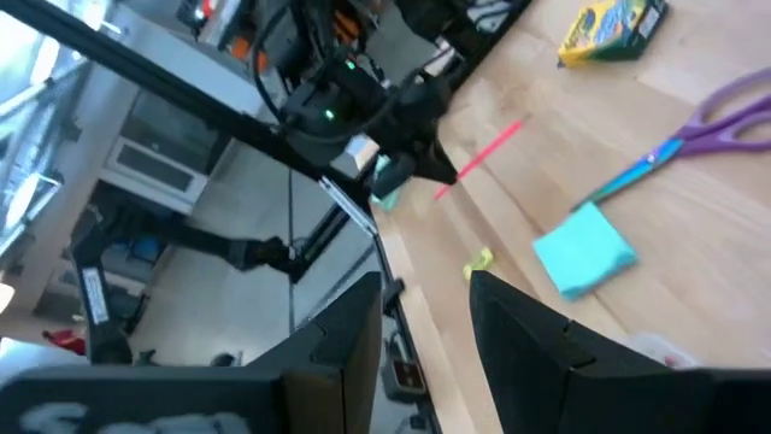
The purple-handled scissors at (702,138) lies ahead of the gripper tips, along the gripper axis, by 25.7 cm.
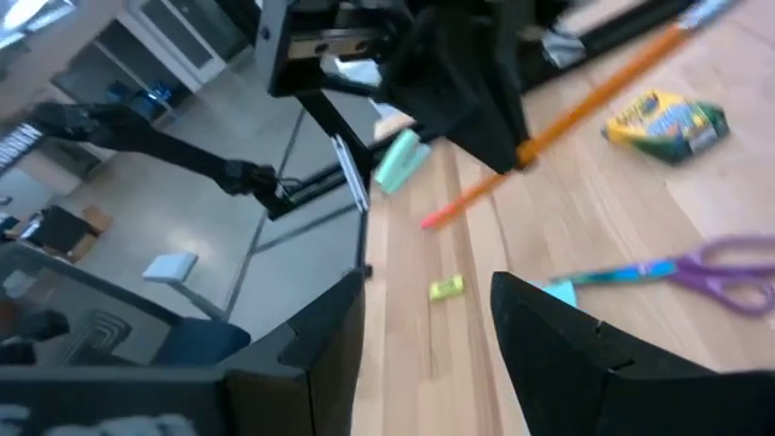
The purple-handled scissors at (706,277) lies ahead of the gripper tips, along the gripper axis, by 21.7 cm.
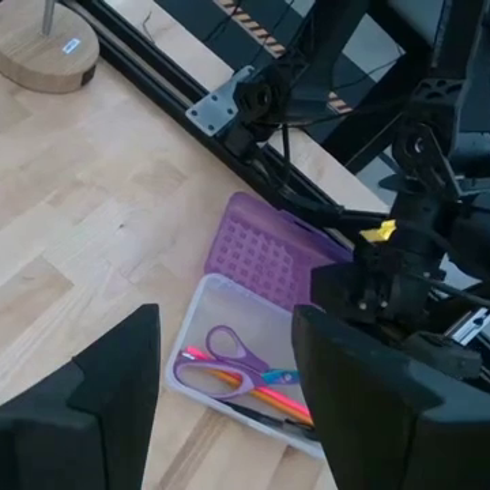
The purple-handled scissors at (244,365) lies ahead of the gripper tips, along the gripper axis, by 31.3 cm.
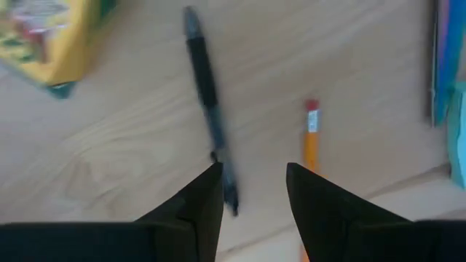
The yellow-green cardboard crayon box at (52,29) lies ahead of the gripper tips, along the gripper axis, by 1.8 cm.
